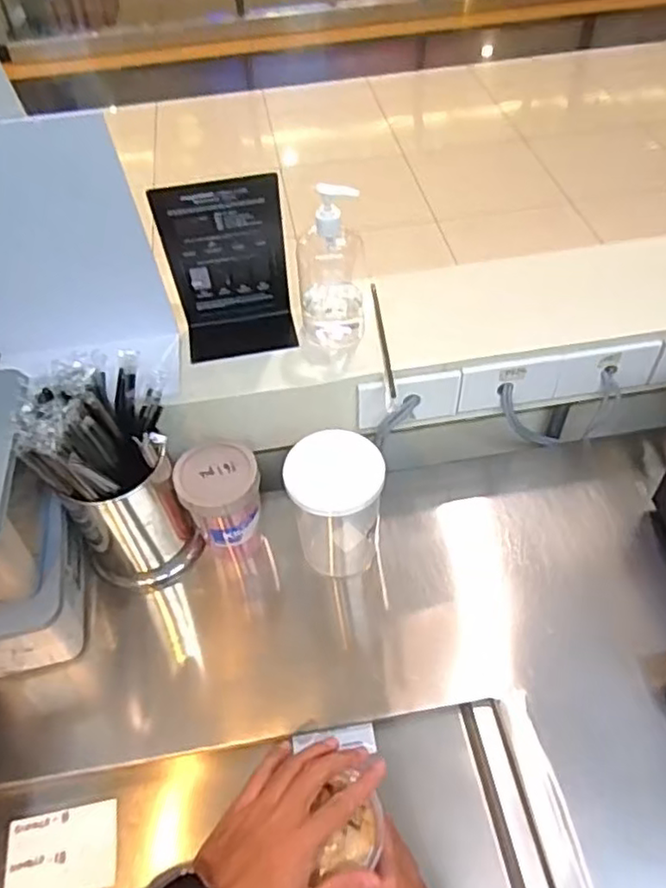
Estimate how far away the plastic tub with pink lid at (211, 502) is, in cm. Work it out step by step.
Edge pixels: (216, 443), (216, 547)
Physical size ≈ 11.5 cm
Size in pixels = 547 - 443 = 104 px
Focal length ≈ 660 px
Depth = focal length * physical size / size in pixels = 660 * 11.5 / 104 = 73.0 cm
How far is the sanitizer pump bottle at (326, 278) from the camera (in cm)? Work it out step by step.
Edge pixels: (330, 184), (336, 372)
Physical size ≈ 20.6 cm
Size in pixels = sqrt((336 - 330)^2 + (372 - 184)^2) = 188 px
Depth = focal length * physical size / size in pixels = 660 * 20.6 / 188 = 72.3 cm
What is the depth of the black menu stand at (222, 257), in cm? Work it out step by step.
Edge pixels: (209, 181), (233, 358)
Physical size ≈ 19.8 cm
Size in pixels = sqrt((233 - 209)^2 + (358 - 181)^2) = 179 px
Depth = focal length * physical size / size in pixels = 660 * 19.8 / 179 = 73.0 cm
